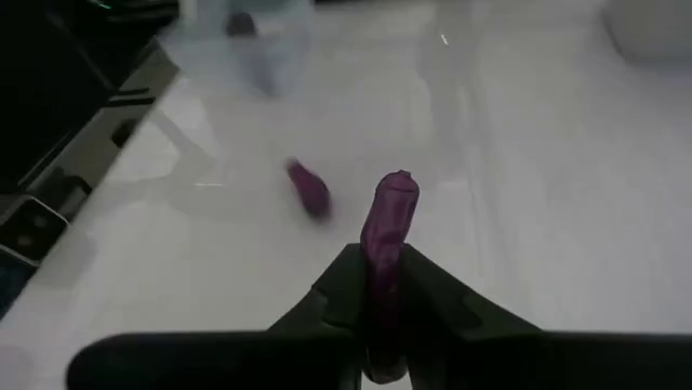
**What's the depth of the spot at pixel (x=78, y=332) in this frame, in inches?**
9.1 in

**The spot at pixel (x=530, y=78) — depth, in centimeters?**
33.0 cm

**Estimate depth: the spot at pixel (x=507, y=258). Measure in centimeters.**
21.9 cm

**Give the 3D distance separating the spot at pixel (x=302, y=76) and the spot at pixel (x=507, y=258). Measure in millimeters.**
290 mm

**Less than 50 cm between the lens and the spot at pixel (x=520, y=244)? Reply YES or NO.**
YES

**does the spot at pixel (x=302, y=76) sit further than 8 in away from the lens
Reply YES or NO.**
YES

